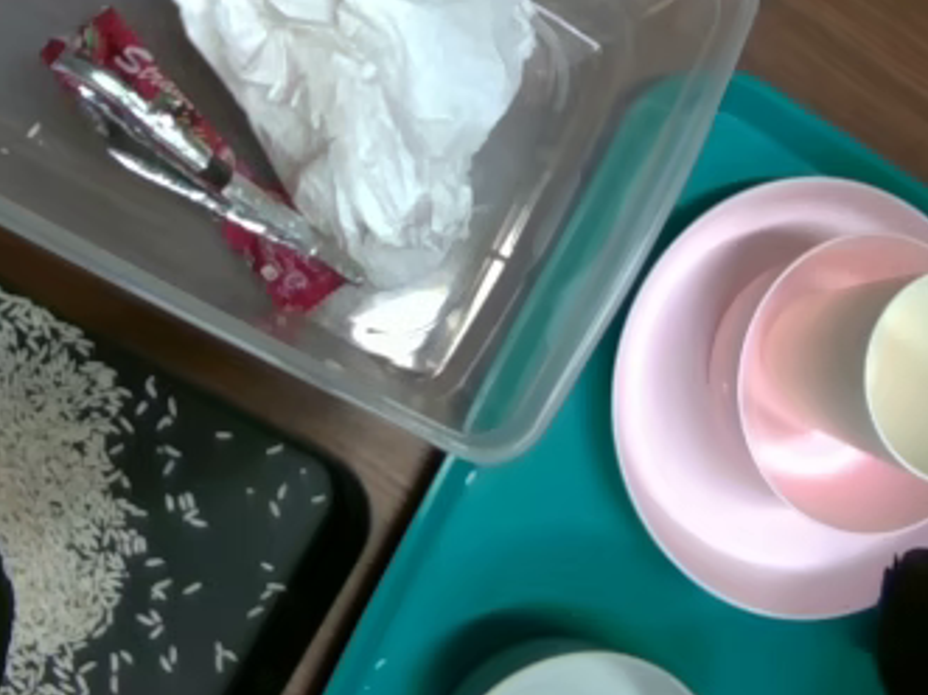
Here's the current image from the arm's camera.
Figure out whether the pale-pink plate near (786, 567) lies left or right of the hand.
right
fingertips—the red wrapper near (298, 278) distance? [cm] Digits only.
25.6
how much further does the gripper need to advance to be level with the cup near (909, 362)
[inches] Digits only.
8.1
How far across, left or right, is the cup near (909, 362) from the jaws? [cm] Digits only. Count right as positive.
16.5
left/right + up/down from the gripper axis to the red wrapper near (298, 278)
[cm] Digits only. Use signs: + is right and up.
(-5.7, -8.4)
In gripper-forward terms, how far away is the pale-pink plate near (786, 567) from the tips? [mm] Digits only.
226
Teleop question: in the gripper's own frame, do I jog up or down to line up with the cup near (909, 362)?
down
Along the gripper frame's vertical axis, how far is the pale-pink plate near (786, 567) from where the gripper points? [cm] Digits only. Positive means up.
-22.0
